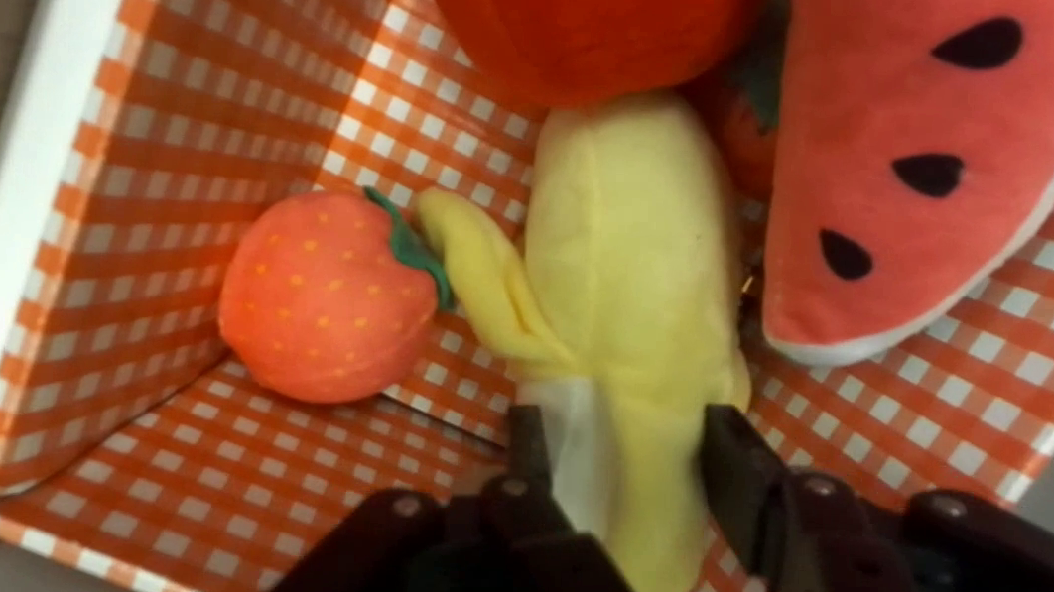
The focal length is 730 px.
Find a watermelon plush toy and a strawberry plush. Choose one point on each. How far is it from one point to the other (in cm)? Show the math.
Watermelon plush toy: pixel (919, 199), depth: about 13.2 cm
Strawberry plush: pixel (329, 296), depth: about 17.0 cm
Gap across the image: about 11.6 cm
Depth gap = 17.0 - 13.2 = 3.8 cm
Total distance = sqrt(gap across the image^2 + depth gap^2) = sqrt(11.6^2 + 3.8^2) = 12.2 cm
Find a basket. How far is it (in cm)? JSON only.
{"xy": [134, 278], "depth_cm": 13.8}
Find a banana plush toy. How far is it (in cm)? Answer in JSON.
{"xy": [640, 269], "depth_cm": 16.6}
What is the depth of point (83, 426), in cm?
14.5
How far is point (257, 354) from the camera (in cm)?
17.7
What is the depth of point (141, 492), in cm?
15.0
